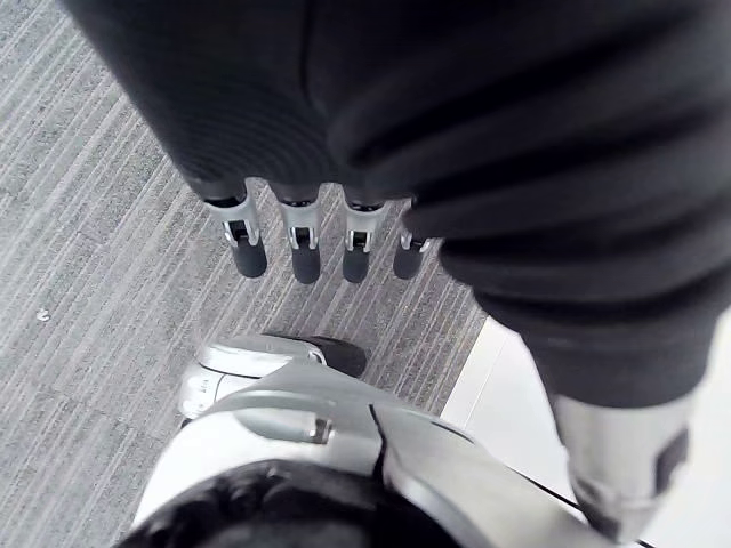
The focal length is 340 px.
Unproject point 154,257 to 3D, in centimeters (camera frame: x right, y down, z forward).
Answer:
(-33.3, -4.0, 52.3)

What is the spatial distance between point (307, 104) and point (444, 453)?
0.309 feet

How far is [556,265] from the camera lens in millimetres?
61

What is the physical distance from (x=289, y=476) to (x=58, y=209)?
2.025ft

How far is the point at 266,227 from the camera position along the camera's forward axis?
56.7 centimetres

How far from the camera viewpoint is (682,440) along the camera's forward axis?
0.08m

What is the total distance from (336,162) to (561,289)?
0.06 metres

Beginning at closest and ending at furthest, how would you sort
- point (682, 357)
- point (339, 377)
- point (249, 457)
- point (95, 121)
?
1. point (682, 357)
2. point (249, 457)
3. point (339, 377)
4. point (95, 121)

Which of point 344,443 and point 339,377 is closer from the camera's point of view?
point 344,443

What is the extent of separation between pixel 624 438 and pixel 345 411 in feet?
0.25

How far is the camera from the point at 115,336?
0.50 metres

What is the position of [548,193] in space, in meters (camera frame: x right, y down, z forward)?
(0.027, -0.014, 0.055)

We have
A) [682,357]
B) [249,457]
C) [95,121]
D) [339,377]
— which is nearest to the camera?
[682,357]

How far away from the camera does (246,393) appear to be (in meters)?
0.14

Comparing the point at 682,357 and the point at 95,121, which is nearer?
the point at 682,357

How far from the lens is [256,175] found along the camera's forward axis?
0.302ft

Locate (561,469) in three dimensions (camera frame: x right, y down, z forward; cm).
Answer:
(18.9, 19.0, 35.4)

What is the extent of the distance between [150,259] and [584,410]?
59.2cm

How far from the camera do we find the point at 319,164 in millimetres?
84

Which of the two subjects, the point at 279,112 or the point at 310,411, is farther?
the point at 310,411

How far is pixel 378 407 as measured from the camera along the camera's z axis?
0.411 ft

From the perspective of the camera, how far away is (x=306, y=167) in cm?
8.5
